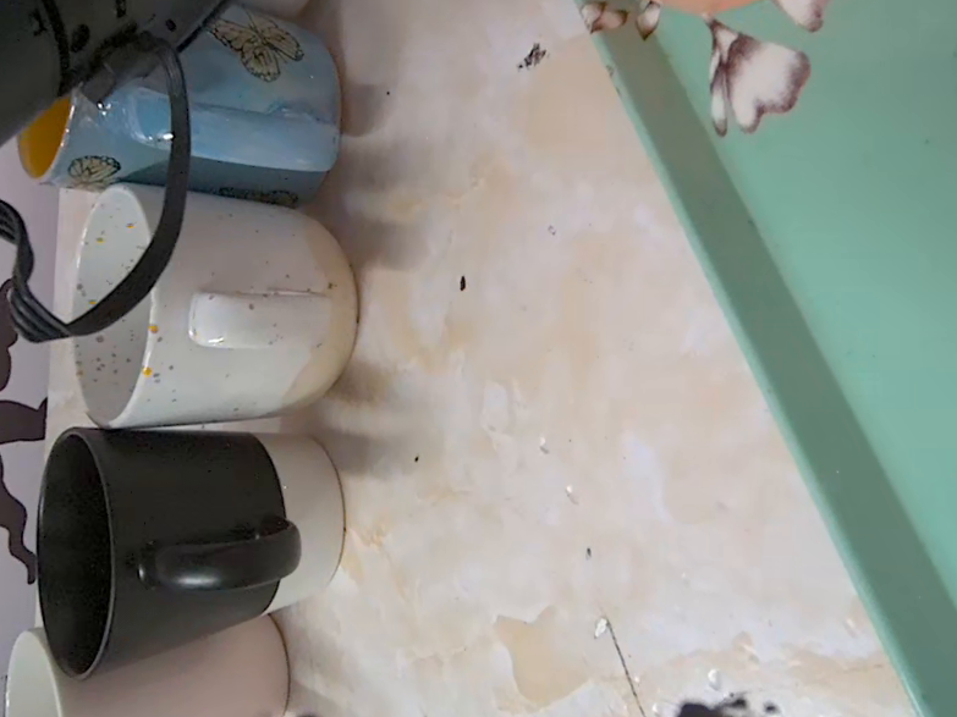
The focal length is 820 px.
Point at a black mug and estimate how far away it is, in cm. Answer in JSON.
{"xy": [190, 527], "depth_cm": 30.4}
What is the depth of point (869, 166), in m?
0.201
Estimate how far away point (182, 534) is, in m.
0.300
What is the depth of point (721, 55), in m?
0.233
